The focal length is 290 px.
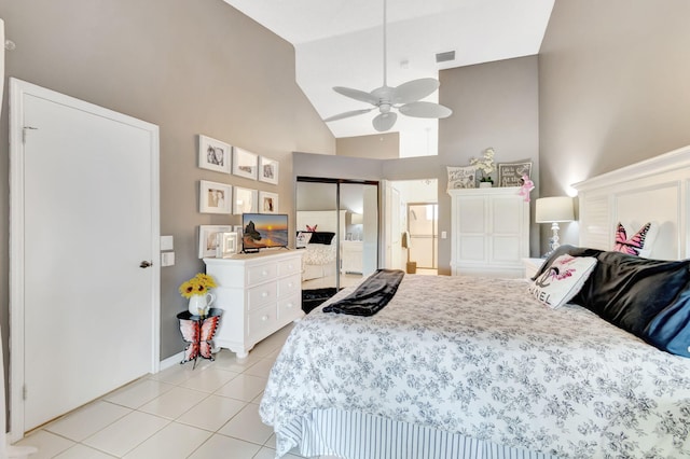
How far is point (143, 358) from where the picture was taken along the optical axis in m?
2.43

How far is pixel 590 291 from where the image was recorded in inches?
69.7

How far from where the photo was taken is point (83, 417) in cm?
193

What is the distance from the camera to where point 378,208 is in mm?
5262

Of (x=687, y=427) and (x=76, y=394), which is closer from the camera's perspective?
(x=687, y=427)

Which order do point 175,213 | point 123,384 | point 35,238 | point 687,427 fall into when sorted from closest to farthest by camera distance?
point 687,427 → point 35,238 → point 123,384 → point 175,213

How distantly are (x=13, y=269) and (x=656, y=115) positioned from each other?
4.06 meters

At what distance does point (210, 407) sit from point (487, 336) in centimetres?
190

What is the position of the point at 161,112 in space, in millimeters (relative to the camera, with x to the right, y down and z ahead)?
(-1610, -1025, 2557)

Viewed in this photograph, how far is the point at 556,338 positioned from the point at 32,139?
10.0 feet

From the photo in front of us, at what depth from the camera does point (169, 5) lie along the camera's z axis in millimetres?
2623

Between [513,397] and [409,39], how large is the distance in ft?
14.2

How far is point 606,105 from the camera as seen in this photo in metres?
2.49

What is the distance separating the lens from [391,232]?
5.48m

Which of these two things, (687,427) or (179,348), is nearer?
(687,427)

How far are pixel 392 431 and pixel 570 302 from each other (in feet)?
4.61

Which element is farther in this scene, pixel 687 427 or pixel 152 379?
pixel 152 379

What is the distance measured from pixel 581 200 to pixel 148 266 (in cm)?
398

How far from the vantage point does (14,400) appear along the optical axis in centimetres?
169

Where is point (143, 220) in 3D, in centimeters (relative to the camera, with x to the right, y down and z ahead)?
(-166, -8, 241)

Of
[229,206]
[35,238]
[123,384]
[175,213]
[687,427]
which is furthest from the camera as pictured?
[229,206]

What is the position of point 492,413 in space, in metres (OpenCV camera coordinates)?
(0.64, 0.80, 1.26)

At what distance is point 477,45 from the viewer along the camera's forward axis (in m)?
4.17
